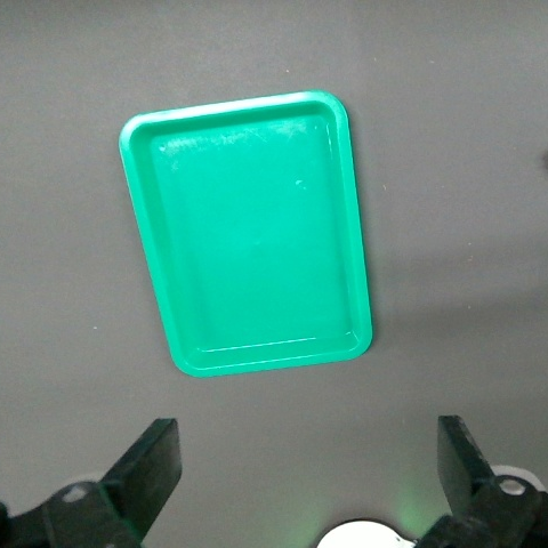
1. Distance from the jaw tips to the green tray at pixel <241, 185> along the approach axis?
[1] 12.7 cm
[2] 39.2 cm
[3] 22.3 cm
2
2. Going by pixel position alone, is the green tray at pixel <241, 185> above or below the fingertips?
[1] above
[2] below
1
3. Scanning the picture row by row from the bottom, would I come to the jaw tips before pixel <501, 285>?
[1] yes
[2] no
1
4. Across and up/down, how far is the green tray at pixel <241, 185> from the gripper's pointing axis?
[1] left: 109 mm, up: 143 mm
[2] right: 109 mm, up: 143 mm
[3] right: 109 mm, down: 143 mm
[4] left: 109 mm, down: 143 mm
1
